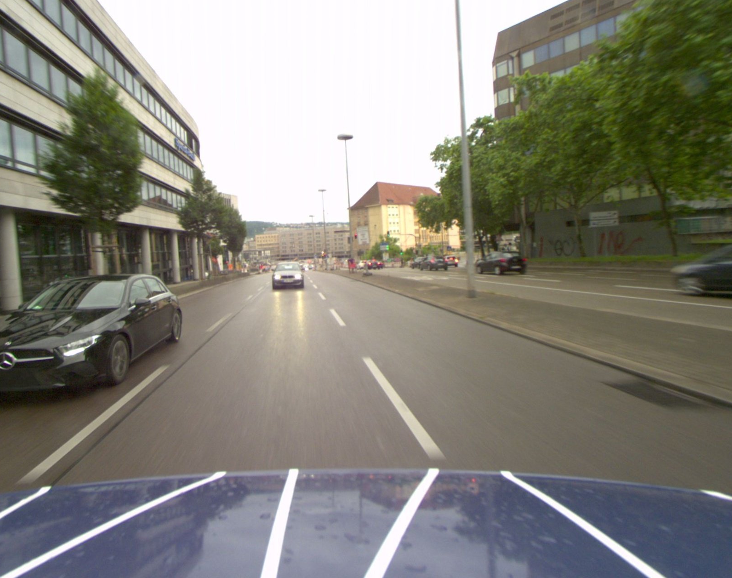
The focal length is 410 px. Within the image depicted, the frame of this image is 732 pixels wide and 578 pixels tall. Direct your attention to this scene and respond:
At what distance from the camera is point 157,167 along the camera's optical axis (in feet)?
95.7

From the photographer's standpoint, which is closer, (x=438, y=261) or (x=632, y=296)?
(x=632, y=296)

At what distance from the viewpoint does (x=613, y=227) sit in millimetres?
40554

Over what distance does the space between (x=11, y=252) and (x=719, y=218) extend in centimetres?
4454

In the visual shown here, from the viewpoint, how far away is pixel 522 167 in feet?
113

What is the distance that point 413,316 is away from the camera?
11.1 m

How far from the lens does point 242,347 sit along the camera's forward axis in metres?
7.68

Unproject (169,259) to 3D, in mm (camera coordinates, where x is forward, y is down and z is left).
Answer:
(35749, -2716, 18356)

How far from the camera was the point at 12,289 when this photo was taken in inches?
546

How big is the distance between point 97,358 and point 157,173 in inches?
1158

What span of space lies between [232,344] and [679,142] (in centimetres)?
2703

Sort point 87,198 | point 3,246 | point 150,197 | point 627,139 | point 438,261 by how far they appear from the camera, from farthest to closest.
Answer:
point 438,261 > point 150,197 > point 627,139 > point 3,246 > point 87,198

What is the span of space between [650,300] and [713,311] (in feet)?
7.62

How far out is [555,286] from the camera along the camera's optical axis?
58.7 ft

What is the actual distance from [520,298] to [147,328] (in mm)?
11131

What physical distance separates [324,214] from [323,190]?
3899 millimetres

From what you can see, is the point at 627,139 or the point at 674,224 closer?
the point at 627,139

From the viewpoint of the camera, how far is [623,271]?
27.4 m

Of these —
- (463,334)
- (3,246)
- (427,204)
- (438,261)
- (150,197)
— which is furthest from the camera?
(427,204)

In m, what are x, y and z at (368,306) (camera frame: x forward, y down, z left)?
(13.37, 0.54, 0.04)

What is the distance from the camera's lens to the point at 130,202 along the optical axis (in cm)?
1238

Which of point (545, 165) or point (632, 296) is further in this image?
point (545, 165)

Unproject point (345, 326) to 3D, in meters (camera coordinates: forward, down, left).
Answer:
(9.77, 0.88, 0.56)
